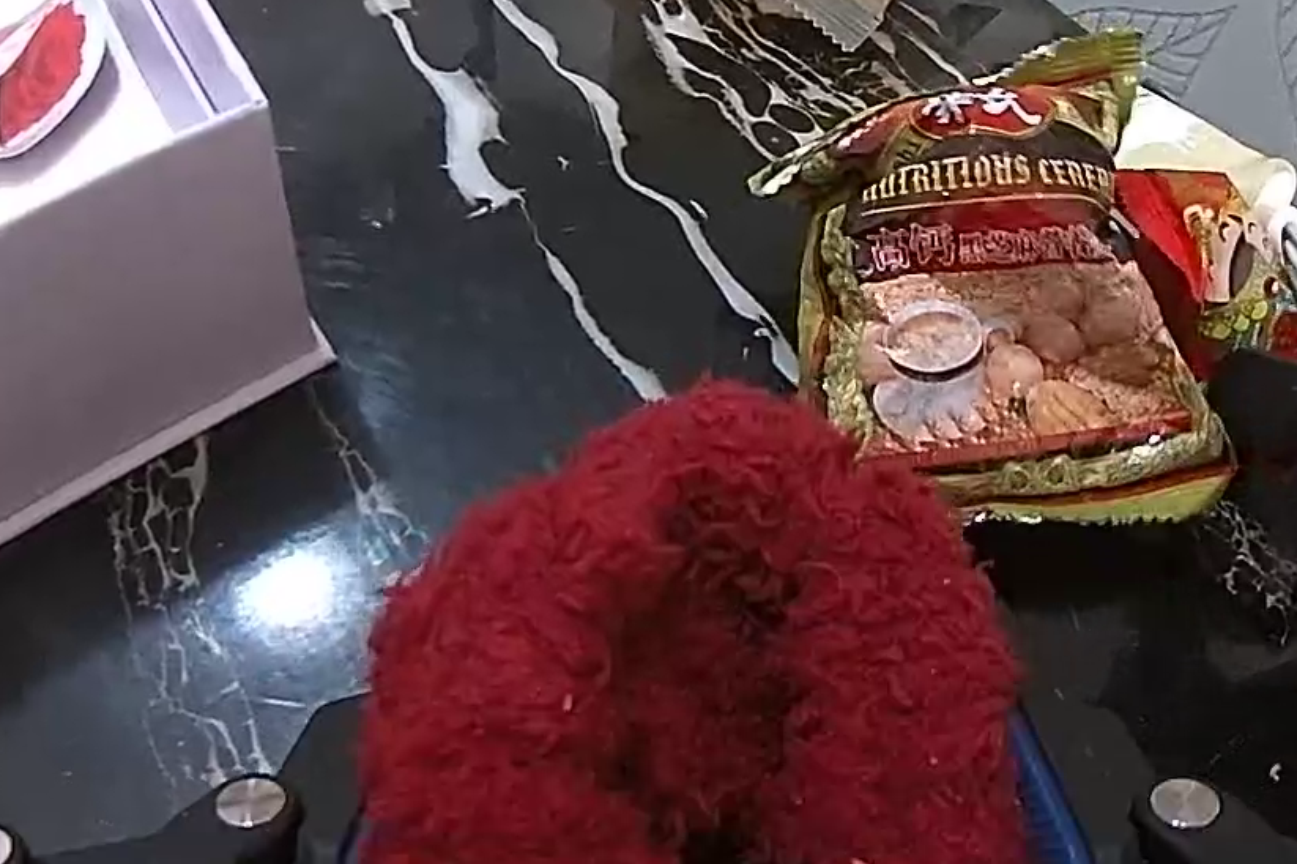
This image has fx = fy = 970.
**Width across the cereal packet, please. [mm] A rough figure will do.**
63

**Nearer to camera: the black marble table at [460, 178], or the cereal packet?**
cereal packet

